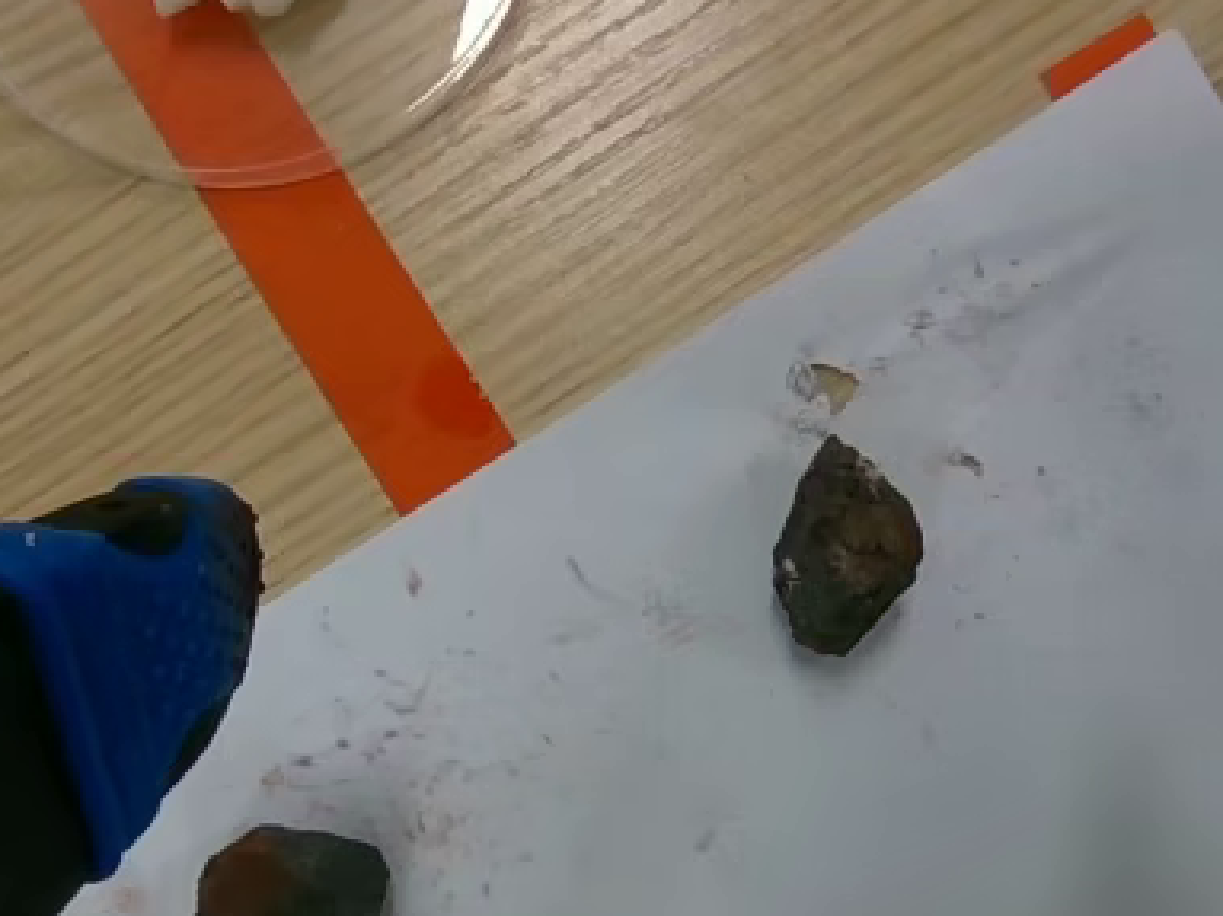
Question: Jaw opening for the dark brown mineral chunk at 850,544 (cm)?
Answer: The dark brown mineral chunk at 850,544 measures 2.2 cm across.

